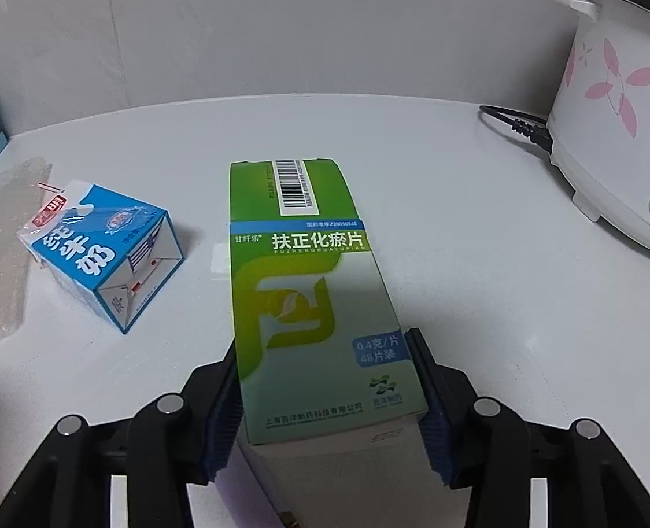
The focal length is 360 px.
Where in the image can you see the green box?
(313,301)
